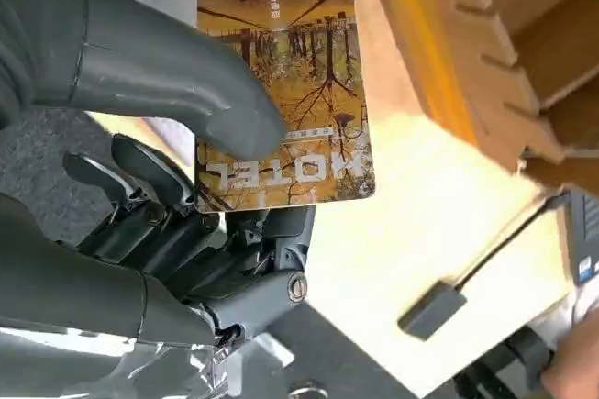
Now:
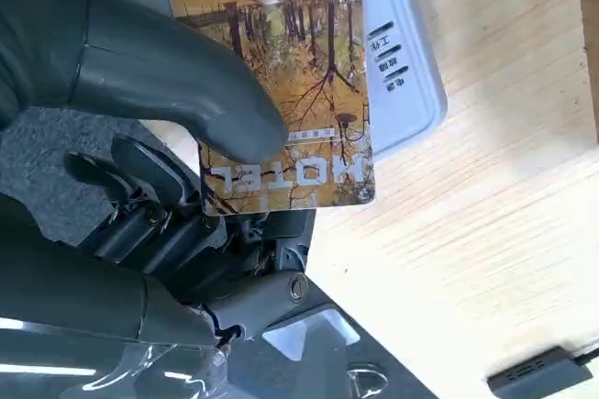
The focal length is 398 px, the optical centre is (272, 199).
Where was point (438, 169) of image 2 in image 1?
hidden
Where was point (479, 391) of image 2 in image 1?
[394, 338]
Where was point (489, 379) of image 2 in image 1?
[399, 322]
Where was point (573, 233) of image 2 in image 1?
[424, 180]
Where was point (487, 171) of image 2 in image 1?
hidden
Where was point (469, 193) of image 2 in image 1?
hidden
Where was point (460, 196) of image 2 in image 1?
hidden
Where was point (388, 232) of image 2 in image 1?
hidden
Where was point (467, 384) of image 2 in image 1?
[383, 333]
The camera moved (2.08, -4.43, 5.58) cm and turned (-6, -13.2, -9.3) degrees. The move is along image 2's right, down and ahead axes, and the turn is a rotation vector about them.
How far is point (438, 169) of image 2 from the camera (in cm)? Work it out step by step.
Same point in image 1: hidden, so can't triangulate
Estimated depth ≈ 20.6 cm
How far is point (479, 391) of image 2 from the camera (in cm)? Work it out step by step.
Same point in image 1: (394, 338)
Lens distortion: small
Corrected for the turn = (394, 338) rotated by (6, 13.2, 9.3) degrees = (474, 330)
Shift in y = 330 - 391 = -61 px
Pixels from centre = 330 - 199 = 131 px
Depth = (focal length · move down - pixels from centre · move ahead) / shift = (398 · (-4.43) - 131 · 5.58) / (-61) = (-1763.14 - 730.98) / (-61) = -2494.12 / (-61) = 40.9 cm
